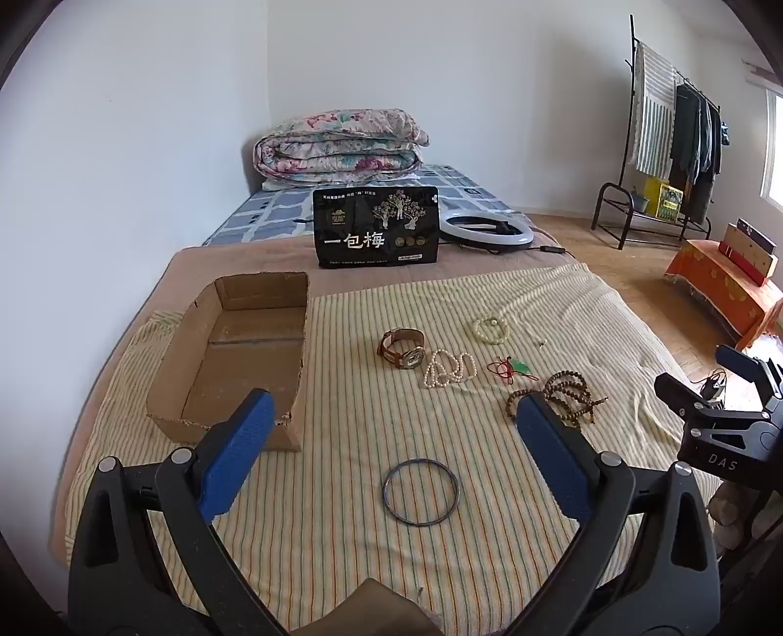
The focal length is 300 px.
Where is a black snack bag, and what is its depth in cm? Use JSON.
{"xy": [360, 226], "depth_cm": 54.6}
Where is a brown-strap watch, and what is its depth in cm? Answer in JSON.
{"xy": [409, 358], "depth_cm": 36.2}
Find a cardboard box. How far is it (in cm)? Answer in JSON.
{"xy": [238, 341], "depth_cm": 38.8}
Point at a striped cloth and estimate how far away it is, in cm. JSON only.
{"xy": [308, 529], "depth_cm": 20.9}
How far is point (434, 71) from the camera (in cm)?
131.2
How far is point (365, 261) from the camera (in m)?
0.57
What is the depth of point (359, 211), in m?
0.54
